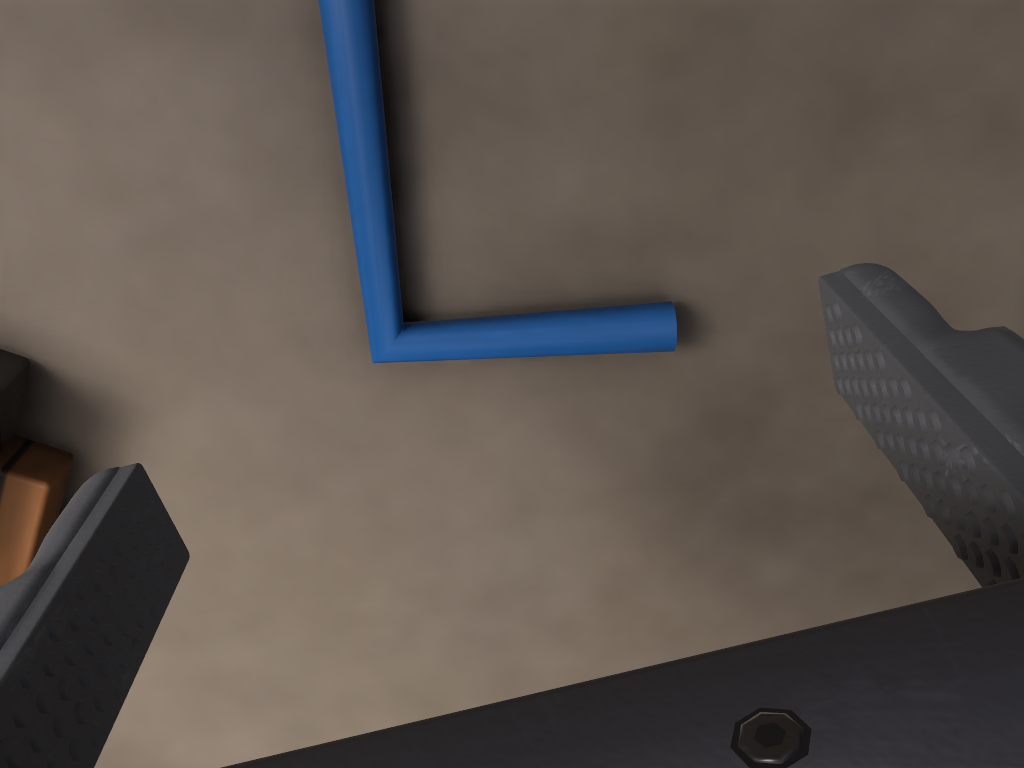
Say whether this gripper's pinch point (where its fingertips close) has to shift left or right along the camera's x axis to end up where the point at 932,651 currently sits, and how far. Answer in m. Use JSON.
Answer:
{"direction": "right", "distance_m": 0.031}

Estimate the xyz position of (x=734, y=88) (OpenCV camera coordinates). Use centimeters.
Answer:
(6.5, -8.6, 28.0)

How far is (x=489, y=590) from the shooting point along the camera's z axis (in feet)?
1.174

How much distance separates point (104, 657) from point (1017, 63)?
0.282 metres

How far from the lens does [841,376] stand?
0.484 ft

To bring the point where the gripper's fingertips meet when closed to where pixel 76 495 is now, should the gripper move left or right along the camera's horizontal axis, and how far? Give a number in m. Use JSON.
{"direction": "left", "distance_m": 0.064}

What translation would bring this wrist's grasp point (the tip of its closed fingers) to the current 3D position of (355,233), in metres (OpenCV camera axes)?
(-0.042, -0.051, 0.128)

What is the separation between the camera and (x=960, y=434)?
10.2 cm

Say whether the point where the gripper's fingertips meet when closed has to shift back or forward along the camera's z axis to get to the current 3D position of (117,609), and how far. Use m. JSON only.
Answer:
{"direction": "back", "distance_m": 0.018}

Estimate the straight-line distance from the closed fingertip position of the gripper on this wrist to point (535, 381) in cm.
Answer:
16.5

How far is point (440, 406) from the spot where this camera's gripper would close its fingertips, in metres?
0.169

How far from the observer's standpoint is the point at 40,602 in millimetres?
125

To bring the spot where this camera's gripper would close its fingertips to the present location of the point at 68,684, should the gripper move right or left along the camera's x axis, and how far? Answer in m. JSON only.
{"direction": "left", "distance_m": 0.052}

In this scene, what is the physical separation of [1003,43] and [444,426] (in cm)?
20.5

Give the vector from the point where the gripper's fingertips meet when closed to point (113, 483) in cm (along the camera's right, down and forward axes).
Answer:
(-5.8, 0.9, -0.4)

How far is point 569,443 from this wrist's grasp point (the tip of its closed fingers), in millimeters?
178

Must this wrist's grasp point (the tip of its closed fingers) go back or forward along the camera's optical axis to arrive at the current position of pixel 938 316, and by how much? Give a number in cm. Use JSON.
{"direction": "back", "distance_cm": 3.0}

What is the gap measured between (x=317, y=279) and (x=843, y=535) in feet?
0.680

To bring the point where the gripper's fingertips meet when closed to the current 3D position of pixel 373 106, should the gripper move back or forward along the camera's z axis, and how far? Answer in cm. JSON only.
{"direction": "forward", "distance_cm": 11.1}

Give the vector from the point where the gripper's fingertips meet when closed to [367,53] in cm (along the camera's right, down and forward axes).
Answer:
(-3.5, -9.6, 10.5)
